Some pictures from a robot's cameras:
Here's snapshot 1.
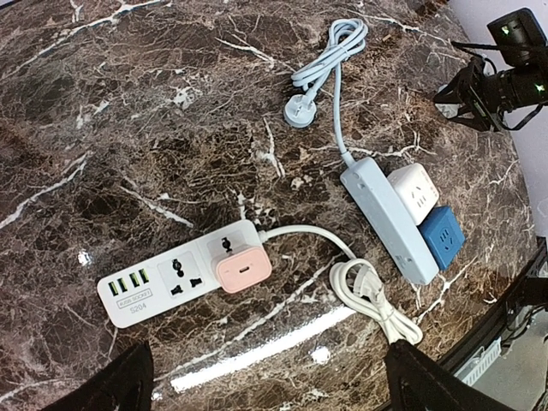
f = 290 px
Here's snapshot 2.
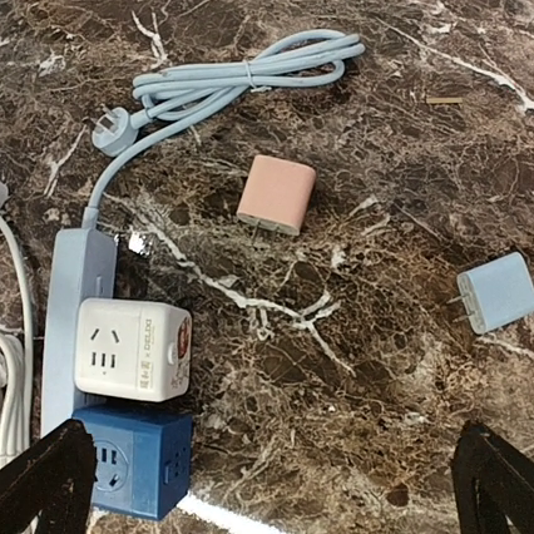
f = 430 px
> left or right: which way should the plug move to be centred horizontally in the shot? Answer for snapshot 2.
right
